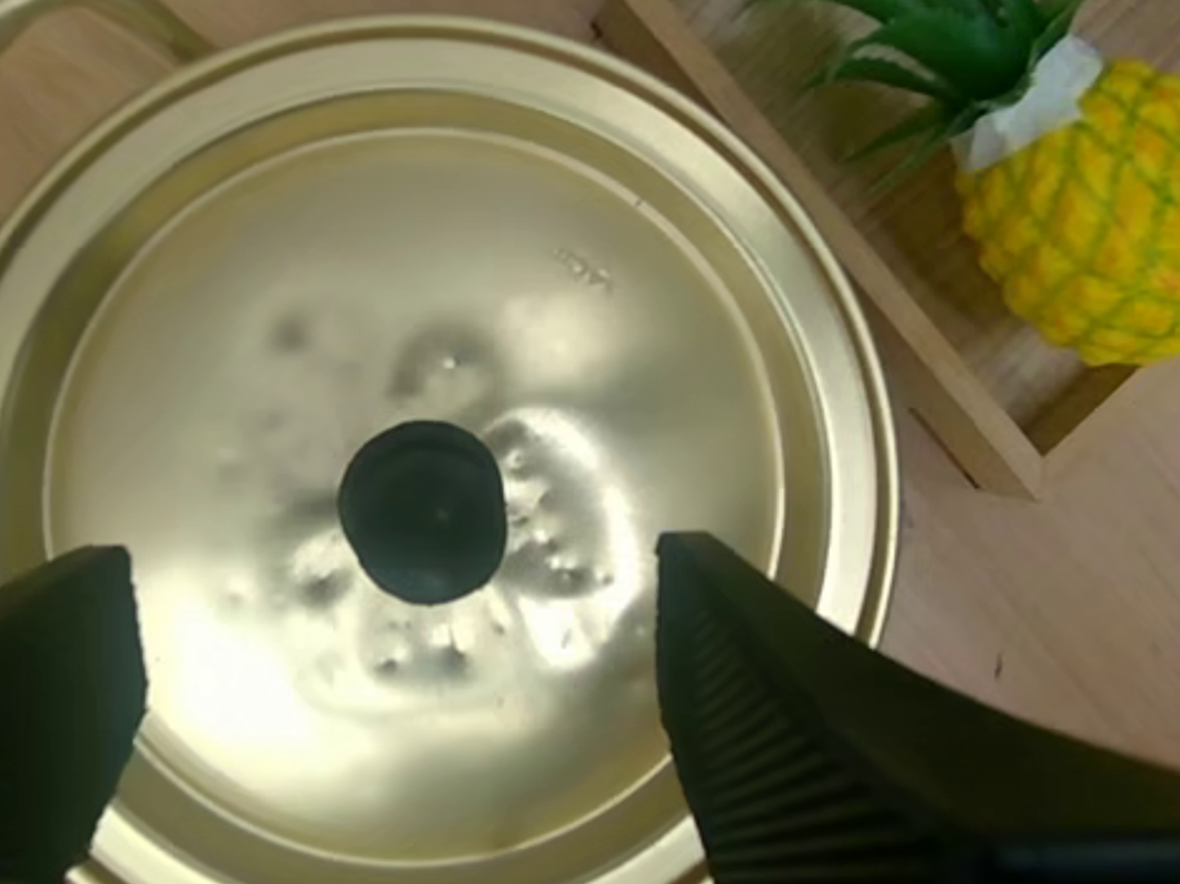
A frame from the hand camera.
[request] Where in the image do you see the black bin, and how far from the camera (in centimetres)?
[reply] Can't see any black bin
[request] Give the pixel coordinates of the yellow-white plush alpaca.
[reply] Yellow-white plush alpaca not found
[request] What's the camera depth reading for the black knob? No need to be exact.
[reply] ~15 cm
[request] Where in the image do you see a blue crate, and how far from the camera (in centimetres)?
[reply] Blue crate not visible
